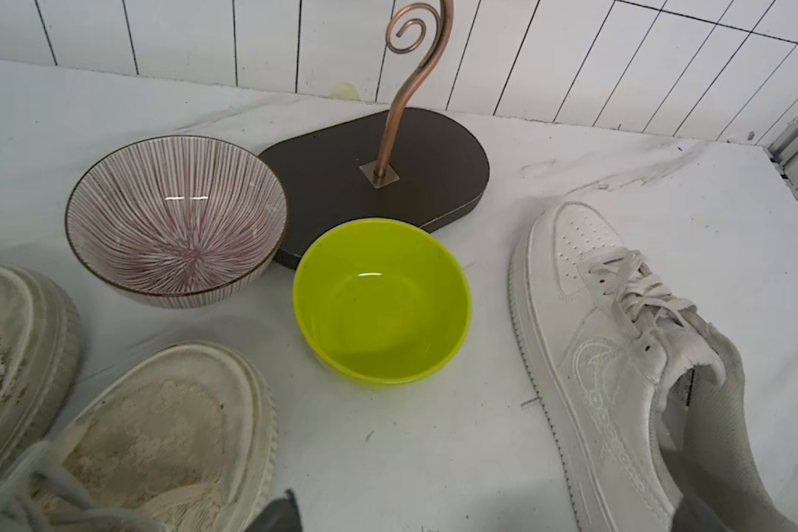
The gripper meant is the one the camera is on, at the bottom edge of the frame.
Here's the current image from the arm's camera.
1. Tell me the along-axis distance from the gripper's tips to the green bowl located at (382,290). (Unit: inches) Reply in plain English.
9.7 inches forward.
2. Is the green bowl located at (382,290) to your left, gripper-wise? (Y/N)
Y
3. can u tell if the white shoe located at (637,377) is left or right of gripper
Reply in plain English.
Right, that's it.
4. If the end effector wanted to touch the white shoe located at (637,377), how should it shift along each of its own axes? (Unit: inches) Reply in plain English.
Go 3.7 inches right, 4.3 inches down and 6.3 inches forward.
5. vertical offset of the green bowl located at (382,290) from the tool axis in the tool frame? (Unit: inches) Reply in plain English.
Shift 4.4 inches down.
